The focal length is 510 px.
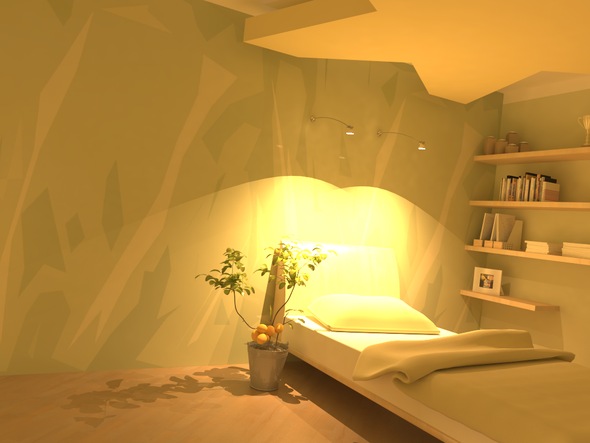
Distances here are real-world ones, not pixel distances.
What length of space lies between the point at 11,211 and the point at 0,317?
60 centimetres

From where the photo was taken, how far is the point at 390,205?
4.15 m

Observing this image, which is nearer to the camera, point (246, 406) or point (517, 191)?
point (246, 406)

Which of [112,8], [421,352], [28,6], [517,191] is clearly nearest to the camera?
[421,352]

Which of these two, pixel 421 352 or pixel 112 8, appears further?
pixel 112 8

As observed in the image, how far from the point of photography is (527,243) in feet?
13.3

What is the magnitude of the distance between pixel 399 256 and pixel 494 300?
876 millimetres

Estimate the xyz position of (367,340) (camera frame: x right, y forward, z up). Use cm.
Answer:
(43, 298, -69)

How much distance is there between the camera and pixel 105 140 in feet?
10.1

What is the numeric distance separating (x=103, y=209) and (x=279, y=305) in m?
1.32

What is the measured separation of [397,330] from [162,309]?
1511mm

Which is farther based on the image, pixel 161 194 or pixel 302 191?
pixel 302 191

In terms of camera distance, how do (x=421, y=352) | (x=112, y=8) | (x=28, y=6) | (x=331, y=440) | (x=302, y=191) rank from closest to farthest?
(x=331, y=440)
(x=421, y=352)
(x=28, y=6)
(x=112, y=8)
(x=302, y=191)

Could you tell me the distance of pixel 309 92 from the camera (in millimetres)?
3736

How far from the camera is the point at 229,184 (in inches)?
137

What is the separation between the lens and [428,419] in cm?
223

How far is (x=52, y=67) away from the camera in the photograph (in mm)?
2922

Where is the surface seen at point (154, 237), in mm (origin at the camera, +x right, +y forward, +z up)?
(-892, 3247, -101)

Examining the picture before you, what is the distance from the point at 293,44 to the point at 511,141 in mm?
2272

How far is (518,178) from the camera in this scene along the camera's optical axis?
4.22 m

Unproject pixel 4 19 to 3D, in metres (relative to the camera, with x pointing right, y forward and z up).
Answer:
(-1.59, 2.80, 1.11)

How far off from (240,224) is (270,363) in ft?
3.24

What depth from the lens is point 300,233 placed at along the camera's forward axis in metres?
3.76
